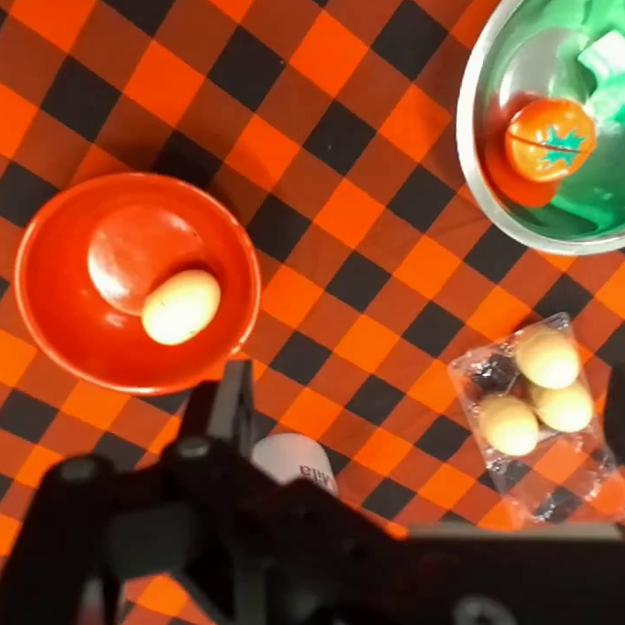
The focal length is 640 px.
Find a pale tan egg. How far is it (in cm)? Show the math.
Location: (181, 307)
Edge pixels: (147, 335), (215, 279)
Size in the image = sqrt((215 - 147)^2 + (335 - 279)^2) = 88 px
Actual size: about 6.3 cm
Depth = focal length * actual size / size in the image = 640 * 6.3 / 88 = 45.8 cm
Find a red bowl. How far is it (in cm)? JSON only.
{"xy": [69, 292], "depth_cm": 47.7}
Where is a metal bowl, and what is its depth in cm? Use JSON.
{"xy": [470, 160], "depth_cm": 40.9}
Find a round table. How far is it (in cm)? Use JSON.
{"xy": [397, 282], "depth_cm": 52.1}
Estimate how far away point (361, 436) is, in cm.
58.0
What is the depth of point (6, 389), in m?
0.517
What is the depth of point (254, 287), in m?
0.455
